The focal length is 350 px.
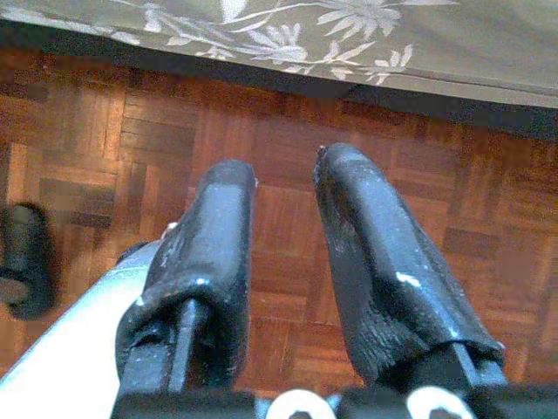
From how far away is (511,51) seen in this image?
33.3 cm

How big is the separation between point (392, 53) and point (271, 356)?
61.9 centimetres

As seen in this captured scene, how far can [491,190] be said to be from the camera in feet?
2.421

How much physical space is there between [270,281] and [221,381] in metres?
0.653

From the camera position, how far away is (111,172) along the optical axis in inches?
25.47

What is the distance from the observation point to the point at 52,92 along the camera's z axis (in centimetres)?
61.9

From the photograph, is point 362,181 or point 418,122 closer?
point 362,181

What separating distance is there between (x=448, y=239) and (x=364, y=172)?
763 mm

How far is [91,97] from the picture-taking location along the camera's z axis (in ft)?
2.055

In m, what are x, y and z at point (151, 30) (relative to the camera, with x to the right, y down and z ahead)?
(-0.141, -0.198, 0.390)

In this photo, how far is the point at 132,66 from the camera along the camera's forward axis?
595mm

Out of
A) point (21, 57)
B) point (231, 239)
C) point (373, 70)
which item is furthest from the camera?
point (21, 57)

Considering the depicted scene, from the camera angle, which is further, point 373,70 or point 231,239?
point 373,70

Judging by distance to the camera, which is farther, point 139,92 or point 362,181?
point 139,92

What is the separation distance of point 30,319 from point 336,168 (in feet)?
2.537

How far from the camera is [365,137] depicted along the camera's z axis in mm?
681

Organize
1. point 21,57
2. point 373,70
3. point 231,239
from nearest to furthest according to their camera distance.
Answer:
point 231,239, point 373,70, point 21,57

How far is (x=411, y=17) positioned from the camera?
1.012 feet

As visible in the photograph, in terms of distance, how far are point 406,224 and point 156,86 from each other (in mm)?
655

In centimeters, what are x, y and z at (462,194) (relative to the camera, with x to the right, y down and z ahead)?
(39.3, -2.6, 73.2)

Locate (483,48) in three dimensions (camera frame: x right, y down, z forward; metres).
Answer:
(0.201, -0.153, 0.335)

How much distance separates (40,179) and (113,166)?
0.135 metres

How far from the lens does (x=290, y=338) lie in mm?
732
